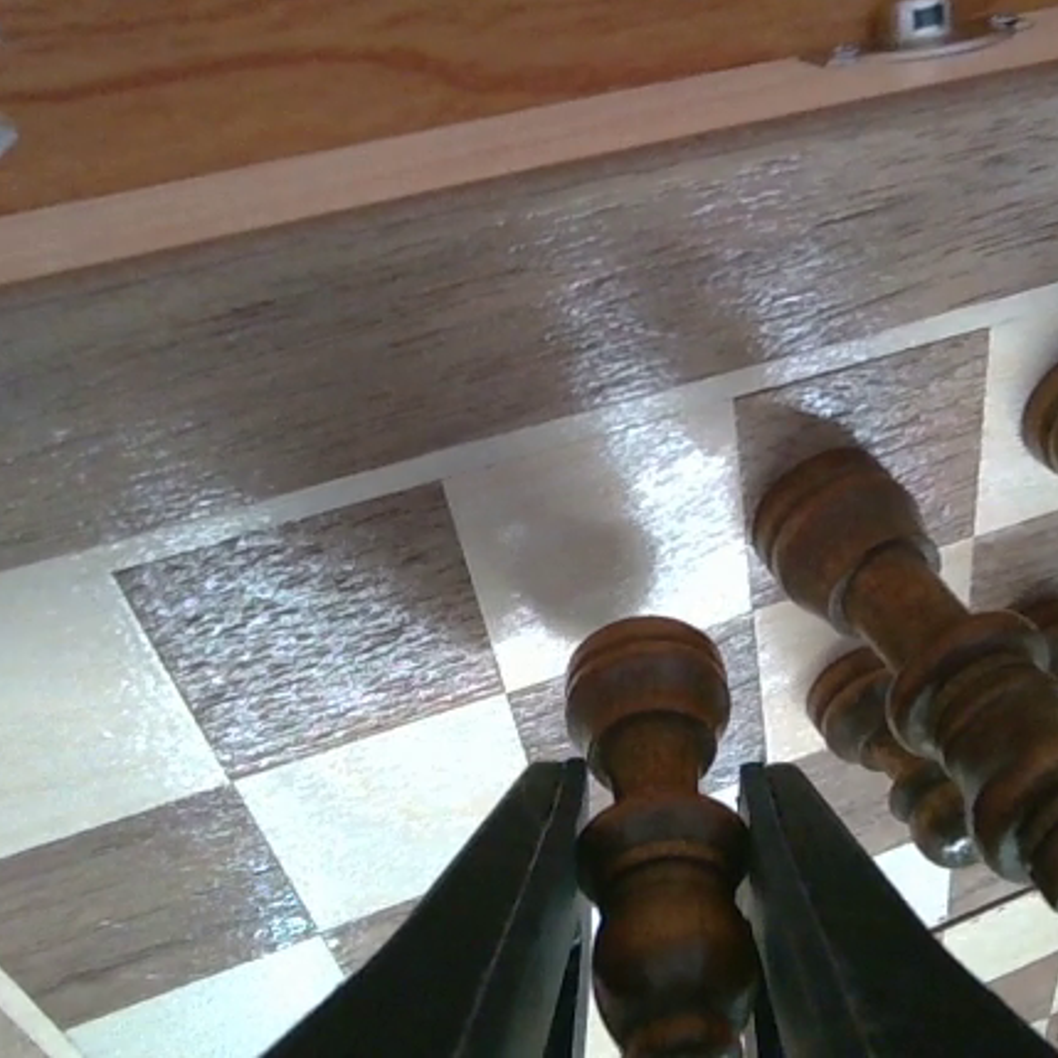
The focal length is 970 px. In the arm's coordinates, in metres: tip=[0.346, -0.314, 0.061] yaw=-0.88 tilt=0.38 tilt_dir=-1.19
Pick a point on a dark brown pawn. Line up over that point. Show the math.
Dark brown pawn: at (649, 689)
Where the gripper would land: (600, 674)
Gap right in the picture ≈ 0.000 m
Gap up in the picture ≈ 0.011 m
Picture right, in the arm's axes = (cos(yaw), sin(yaw)) = (cos(-0.88), sin(-0.88)) = (0.637, -0.771)
Picture up, in the arm's axes = (-sin(yaw), cos(yaw)) = (0.771, 0.637)
Move = gap right · picture right + gap up · picture up = 0.000 · (0.637, -0.771) + 0.011 · (0.771, 0.637) = (0.008, 0.007) m
Target = tip + move = (0.346, -0.314) + (0.008, 0.007) = (0.354, -0.307) m
Distance to move = √(0.008² + 0.007²) = 0.011 m
Lined up already (within 0.02 m)? 0.011 < 0.02, so yes
